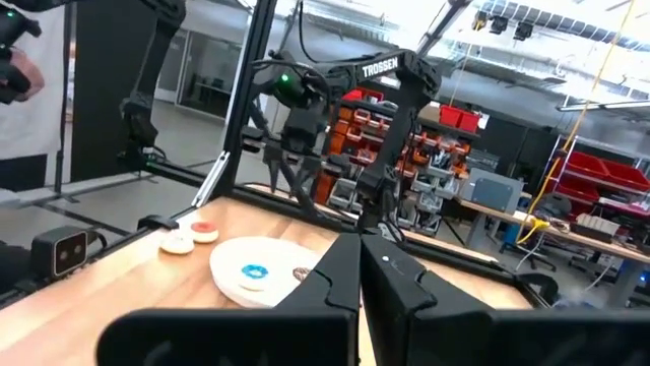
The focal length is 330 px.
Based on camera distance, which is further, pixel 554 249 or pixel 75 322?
pixel 554 249

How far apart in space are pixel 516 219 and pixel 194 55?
14.429 feet

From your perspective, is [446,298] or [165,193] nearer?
[446,298]

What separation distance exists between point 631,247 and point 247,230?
2.971 meters

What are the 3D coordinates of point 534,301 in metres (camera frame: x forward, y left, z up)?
(0.676, -0.431, -0.242)

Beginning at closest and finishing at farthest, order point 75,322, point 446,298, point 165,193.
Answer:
point 446,298
point 75,322
point 165,193

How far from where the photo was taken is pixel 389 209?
0.754 m

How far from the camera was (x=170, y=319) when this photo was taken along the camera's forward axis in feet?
0.114

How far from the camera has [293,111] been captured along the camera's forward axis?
1.772 feet

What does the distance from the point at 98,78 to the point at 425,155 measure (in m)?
2.342

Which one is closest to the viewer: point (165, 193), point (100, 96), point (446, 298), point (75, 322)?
point (446, 298)

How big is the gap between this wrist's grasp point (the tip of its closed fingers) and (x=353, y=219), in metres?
0.719

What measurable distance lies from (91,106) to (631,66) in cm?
537.5

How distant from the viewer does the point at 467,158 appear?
2310mm

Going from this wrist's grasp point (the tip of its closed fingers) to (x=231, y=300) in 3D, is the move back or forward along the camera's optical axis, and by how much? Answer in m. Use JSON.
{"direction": "forward", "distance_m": 0.306}

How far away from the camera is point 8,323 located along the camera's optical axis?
292 millimetres

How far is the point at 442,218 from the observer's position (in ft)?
7.840

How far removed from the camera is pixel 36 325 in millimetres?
298

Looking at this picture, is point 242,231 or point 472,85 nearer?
point 242,231

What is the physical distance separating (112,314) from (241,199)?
1.492 ft

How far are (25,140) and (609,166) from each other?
4911mm

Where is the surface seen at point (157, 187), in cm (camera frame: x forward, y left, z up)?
(291.8, 150.5, -2.5)

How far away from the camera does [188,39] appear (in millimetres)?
4540

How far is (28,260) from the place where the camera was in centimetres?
36.0

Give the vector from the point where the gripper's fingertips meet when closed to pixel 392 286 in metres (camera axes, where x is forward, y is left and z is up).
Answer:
(-0.043, -0.003, -0.002)

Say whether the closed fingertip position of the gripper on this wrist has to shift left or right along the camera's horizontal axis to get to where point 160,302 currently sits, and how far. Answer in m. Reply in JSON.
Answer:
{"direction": "left", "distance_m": 0.201}

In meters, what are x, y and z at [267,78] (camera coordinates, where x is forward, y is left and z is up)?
(0.543, 0.098, 0.175)
